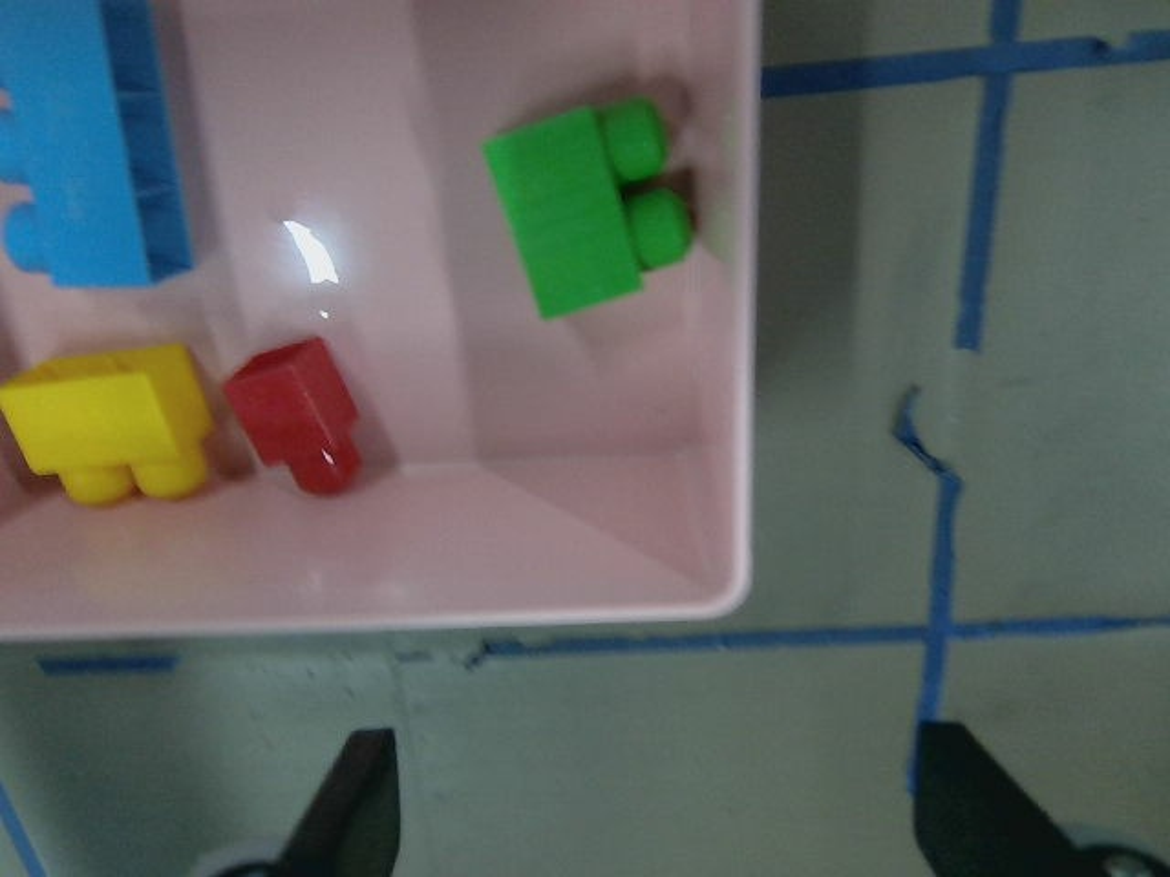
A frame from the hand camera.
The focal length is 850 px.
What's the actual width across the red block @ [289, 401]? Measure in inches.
1.6
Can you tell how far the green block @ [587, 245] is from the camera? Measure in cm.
28.3
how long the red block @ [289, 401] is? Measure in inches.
2.4
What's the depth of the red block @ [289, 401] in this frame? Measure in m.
0.319
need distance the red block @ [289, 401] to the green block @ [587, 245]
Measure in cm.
12.9
